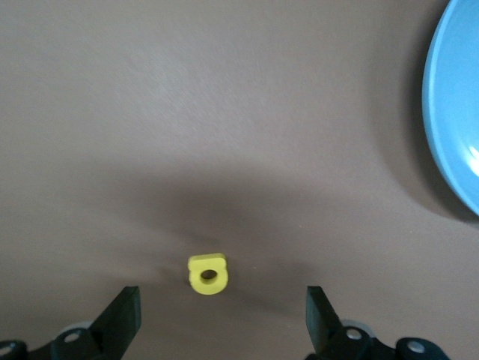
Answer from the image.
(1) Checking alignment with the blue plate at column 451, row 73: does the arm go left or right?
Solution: right
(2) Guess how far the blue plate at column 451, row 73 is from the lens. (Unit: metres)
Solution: 0.187
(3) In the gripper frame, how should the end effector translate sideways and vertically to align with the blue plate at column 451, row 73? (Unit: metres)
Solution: right by 0.147, then up by 0.131
